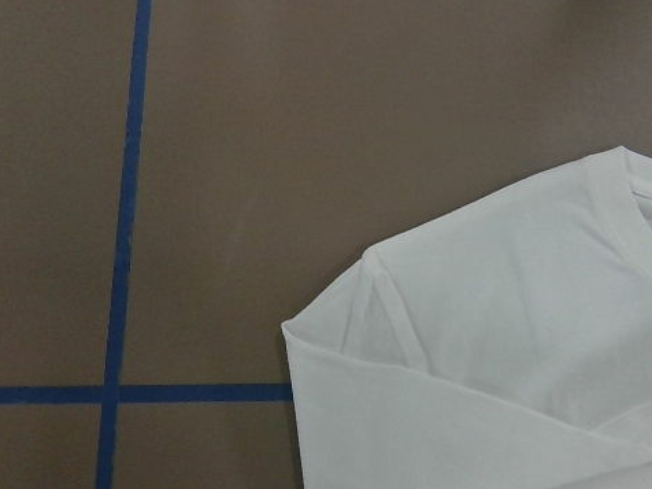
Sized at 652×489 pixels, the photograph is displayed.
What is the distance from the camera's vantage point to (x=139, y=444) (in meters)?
0.359

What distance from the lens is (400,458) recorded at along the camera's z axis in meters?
0.341

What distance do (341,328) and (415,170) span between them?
0.110 meters

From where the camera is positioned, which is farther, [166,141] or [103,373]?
[166,141]

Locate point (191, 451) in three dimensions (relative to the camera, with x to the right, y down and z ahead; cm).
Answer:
(-7.5, 11.5, 35.7)

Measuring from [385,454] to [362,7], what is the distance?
290 mm

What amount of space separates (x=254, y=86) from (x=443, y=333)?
19.9cm

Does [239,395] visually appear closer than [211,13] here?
Yes

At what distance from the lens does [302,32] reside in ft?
1.414

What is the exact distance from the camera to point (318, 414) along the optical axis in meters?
0.357

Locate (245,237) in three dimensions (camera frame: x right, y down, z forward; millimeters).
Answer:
(-49, -4, 392)

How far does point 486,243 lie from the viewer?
1.263ft

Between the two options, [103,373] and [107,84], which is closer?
[103,373]

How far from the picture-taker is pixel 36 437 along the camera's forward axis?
0.363 metres

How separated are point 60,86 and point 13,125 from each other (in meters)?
0.039

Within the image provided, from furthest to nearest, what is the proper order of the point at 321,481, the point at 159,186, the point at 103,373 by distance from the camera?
the point at 159,186 → the point at 103,373 → the point at 321,481

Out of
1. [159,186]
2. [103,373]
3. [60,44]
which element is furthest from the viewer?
[60,44]

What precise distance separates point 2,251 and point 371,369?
235 millimetres

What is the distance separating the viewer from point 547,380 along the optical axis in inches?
14.00

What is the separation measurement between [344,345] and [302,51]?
0.647 feet

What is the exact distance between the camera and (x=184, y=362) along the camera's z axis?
371 millimetres

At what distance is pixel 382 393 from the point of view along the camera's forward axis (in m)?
0.356

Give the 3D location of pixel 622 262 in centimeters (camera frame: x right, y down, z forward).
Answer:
(18.0, 1.1, 37.8)
